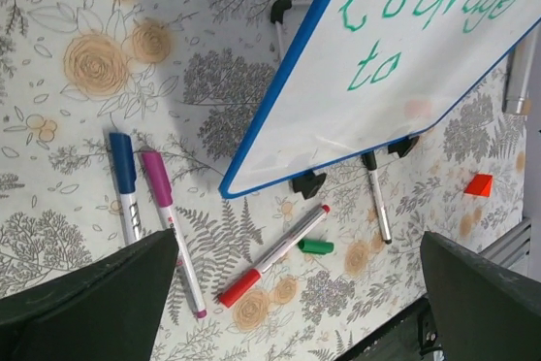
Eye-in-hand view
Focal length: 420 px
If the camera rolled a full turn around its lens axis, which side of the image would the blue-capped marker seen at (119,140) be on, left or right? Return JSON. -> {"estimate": "left"}
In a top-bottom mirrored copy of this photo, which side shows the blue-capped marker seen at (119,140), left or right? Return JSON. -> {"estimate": "left"}
